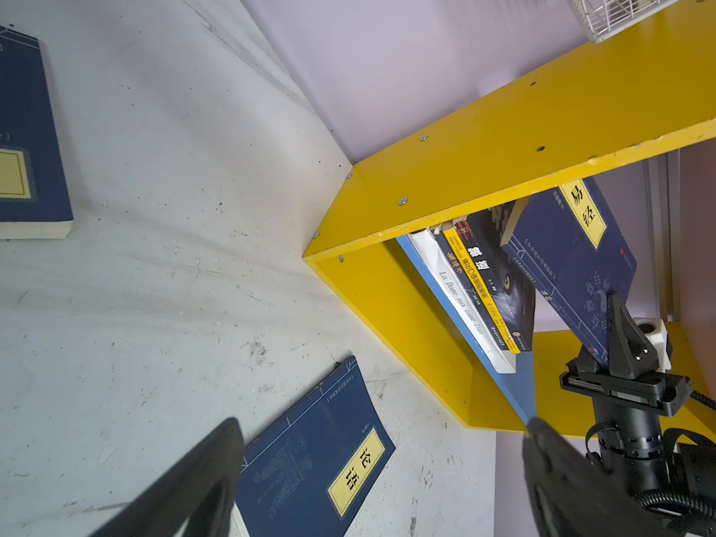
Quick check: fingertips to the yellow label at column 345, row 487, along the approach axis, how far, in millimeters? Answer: 135 millimeters
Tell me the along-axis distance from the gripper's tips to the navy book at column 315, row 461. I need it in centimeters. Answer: 13.7 centimeters
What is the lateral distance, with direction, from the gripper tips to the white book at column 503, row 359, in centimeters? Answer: right 16.3 centimeters
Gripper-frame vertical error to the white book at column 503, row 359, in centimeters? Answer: down 20.4 centimeters
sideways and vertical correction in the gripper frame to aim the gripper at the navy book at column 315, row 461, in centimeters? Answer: left 7.3 centimeters, down 22.8 centimeters
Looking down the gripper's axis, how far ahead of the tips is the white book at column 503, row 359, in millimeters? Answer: 251 millimeters
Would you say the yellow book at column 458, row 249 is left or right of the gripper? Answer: right
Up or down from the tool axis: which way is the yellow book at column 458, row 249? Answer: down
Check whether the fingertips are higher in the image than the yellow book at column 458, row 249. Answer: no
